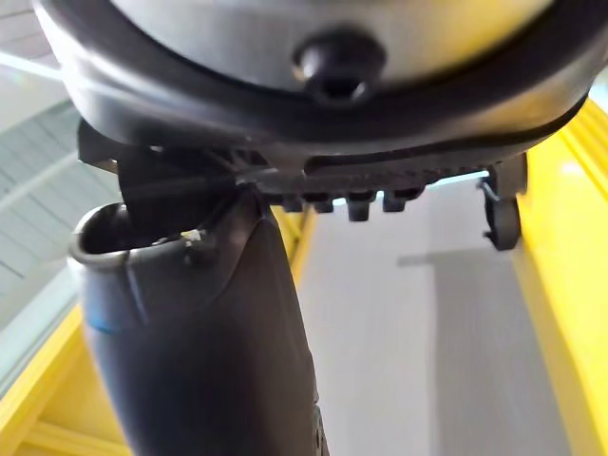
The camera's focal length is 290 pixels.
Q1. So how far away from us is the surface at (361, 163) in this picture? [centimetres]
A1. 6.9 centimeters

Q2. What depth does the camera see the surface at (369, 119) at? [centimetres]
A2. 5.5 centimeters

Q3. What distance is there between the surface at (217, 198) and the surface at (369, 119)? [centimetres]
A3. 3.9 centimeters

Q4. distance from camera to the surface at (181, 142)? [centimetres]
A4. 6.1 centimeters

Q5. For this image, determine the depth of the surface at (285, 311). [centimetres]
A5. 7.6 centimeters

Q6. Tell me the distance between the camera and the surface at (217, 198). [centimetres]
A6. 6.9 centimeters

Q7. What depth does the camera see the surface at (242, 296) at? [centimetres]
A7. 6.2 centimeters

